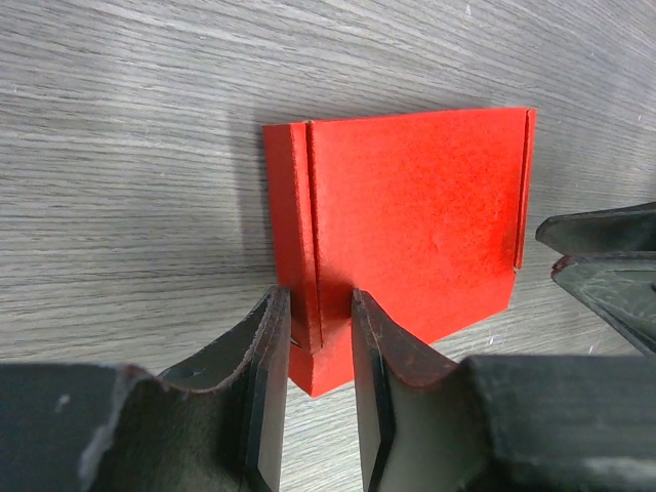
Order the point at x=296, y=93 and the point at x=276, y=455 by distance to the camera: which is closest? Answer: point at x=276, y=455
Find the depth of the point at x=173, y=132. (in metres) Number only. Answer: 0.126
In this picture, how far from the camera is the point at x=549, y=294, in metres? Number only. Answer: 0.286
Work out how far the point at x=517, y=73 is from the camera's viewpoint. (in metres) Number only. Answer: 0.211
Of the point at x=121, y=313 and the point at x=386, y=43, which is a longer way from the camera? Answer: point at x=386, y=43
